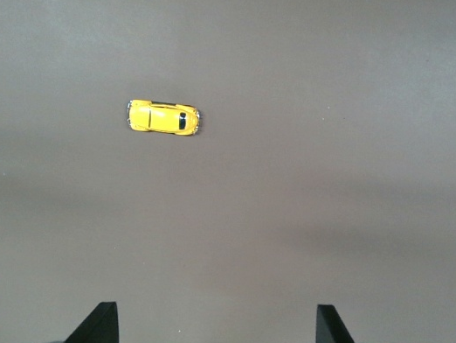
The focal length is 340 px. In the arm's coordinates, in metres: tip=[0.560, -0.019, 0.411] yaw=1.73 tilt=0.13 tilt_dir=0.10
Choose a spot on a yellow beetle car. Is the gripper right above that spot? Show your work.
Yellow beetle car: at (148, 116)
Where the gripper would land: (235, 164)
Offset right in the image ≈ -0.131 m
Offset up in the image ≈ 0.079 m
Image right, in the arm's axes = (cos(yaw), sin(yaw)) = (cos(1.73), sin(1.73)) = (-0.159, 0.987)
Image up, in the arm's axes = (-sin(yaw), cos(yaw)) = (-0.987, -0.159)
Move = offset right × image right + offset up × image up = -0.131 × (-0.159, 0.987) + 0.079 × (-0.987, -0.159) = (-0.057, -0.142) m
Goal = tip + move = (0.560, -0.019) + (-0.057, -0.142) = (0.503, -0.161) m
Distance to move = √((-0.057)² + (-0.142)²) = 0.153 m
Lined up (within 0.02 m)? 0.153 ≥ 0.02, so no
